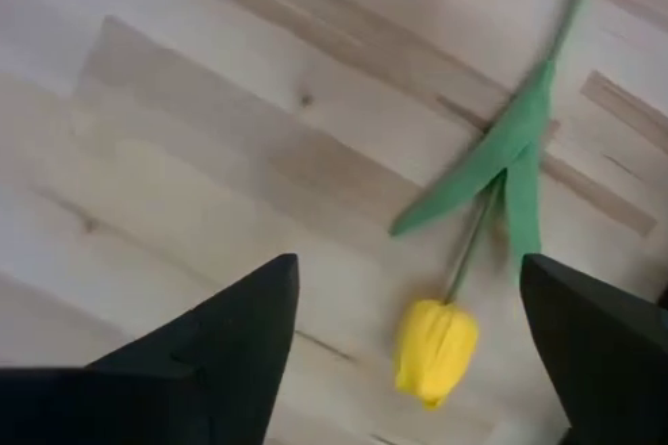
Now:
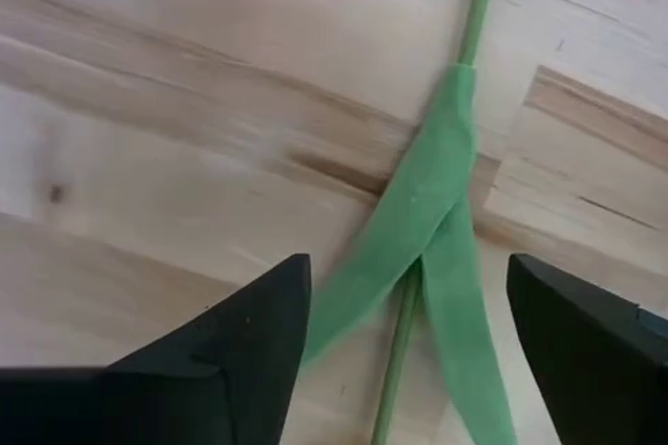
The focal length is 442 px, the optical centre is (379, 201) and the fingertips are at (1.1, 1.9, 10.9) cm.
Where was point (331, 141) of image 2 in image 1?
[463, 94]
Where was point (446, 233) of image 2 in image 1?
[523, 157]
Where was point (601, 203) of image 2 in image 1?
[617, 161]
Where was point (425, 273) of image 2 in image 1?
[506, 180]
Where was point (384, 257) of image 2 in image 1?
[483, 166]
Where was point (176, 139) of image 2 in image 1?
[376, 78]
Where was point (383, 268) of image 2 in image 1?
[482, 172]
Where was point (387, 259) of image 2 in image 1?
[485, 167]
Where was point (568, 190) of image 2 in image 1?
[598, 149]
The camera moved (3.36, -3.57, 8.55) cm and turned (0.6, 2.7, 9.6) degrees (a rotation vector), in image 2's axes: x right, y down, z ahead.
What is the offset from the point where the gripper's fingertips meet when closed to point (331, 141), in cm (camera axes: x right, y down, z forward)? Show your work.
Match in image 1: (463, 94)
Lens distortion: small
With the camera's turn undone = (463, 94) rotated by (-0.6, -2.7, -9.6) degrees = (423, 89)
Shift in x = 423 − 331 = 92 px
Pixels from centre = 423 − 379 = 44 px
Depth = (focal length × move right − pixels from centre × move ahead) / shift = (442 × 3.36 − 44 × 8.55) / 92 = (1485.12 − 376.2) / 92 = 1108.92 / 92 = 12.1 cm
Right of the camera = (x − centre x) × depth / focal length = (331 − 379) × 12.1 / 442 = -1.3 cm
Down from the camera = (y − centre y) × depth / focal length = (141 − 201) × 12.1 / 442 = -1.6 cm
From the fingertips = (right, down, depth) − fingertips = (-1.3, -1.6, 12.1) − (1.1, 1.9, 10.9) = (-2.4, -3.5, 1.2) cm
Between the fingers? no
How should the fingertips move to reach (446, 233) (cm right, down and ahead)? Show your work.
Match in image 1: (523, 157)
Lens distortion: small
With the camera's turn undone = (523, 157) rotated by (-0.6, -2.7, -9.6) degrees = (491, 141)
Shift in y = 141 − 233 = -92 px
Pixels from centre = 141 − 201 = -60 px
Depth = (focal length × move down − pixels from centre × move ahead) / shift = (442 × (-3.57) − (-60) × 8.55) / (-92) = (-1577.94 − (-513)) / (-92) = -1064.94 / (-92) = 11.6 cm
Right of the camera = (x − centre x) × depth / focal length = (446 − 379) × 11.6 / 442 = 1.8 cm
Down from the camera = (y − centre y) × depth / focal length = (233 − 201) × 11.6 / 442 = 0.8 cm
From the fingertips = (right, down, depth) − fingertips = (1.8, 0.8, 11.6) − (1.1, 1.9, 10.9) = (0.7, -1.1, 0.7) cm
Between the fingers? maybe
